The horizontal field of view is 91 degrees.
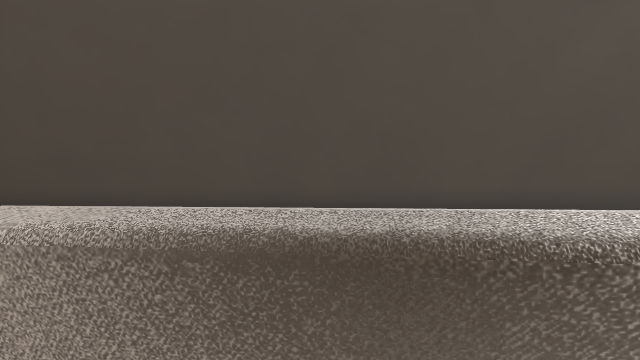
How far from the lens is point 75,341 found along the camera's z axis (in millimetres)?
598

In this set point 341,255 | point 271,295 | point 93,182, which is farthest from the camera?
point 93,182

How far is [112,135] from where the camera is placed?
637mm

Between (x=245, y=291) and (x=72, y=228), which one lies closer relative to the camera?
(x=245, y=291)

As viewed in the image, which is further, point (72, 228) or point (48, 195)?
point (48, 195)

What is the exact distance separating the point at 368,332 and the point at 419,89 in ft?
1.308

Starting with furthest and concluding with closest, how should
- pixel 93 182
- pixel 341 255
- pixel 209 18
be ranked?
pixel 93 182 → pixel 209 18 → pixel 341 255

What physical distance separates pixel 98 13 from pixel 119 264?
444 mm

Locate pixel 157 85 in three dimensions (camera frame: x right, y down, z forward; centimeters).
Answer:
(-30.4, -17.7, 58.9)

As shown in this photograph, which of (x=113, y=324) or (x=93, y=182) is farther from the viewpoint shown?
(x=93, y=182)

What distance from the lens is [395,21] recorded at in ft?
1.627

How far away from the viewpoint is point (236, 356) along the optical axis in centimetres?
54.7

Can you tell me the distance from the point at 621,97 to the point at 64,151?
1.024m

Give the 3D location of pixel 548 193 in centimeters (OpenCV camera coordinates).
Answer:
(39.6, 2.3, 54.5)

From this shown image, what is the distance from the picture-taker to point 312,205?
620mm

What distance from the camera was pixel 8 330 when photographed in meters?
0.618

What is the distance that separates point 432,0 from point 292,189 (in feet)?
1.291

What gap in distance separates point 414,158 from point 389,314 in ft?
0.866

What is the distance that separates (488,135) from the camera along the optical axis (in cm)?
52.9

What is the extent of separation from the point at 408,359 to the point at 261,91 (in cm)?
50.7

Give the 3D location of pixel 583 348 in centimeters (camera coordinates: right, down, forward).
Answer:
(36.9, 23.6, 44.0)

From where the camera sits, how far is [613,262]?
1.321 ft

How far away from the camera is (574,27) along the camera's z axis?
463 mm
